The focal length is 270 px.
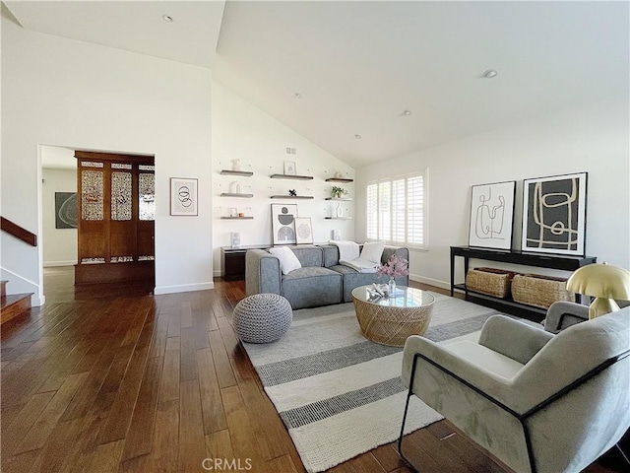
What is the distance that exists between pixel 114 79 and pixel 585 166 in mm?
6520

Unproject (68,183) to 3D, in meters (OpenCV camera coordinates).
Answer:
(-6.43, -1.37, 7.16)

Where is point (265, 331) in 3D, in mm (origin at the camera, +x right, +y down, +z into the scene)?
(-471, 900, 2604)

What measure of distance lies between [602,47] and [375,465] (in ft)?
13.2

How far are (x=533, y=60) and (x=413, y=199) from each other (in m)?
2.85

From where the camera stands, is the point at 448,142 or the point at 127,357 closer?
the point at 127,357

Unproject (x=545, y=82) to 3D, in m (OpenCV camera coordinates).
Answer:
(2.64, -1.76, 3.15)

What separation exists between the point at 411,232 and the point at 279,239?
9.44 ft

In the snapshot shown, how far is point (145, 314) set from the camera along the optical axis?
3498 mm

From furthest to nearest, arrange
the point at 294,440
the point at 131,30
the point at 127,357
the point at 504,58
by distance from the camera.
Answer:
1. the point at 131,30
2. the point at 504,58
3. the point at 127,357
4. the point at 294,440

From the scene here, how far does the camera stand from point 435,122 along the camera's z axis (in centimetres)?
441

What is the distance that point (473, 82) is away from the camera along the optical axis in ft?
11.2

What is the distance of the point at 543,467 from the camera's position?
0.99m

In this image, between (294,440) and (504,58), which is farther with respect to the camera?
(504,58)

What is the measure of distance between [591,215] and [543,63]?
1.82m

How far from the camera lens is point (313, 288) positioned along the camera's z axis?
3783 mm

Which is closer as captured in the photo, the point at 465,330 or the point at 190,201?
the point at 465,330

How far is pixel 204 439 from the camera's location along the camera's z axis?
1534mm

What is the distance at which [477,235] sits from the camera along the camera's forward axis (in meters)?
4.31

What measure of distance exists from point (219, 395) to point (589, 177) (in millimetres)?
4518

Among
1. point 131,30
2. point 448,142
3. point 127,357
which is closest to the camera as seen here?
point 127,357

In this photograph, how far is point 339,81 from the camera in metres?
4.19

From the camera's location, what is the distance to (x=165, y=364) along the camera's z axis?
2.31m
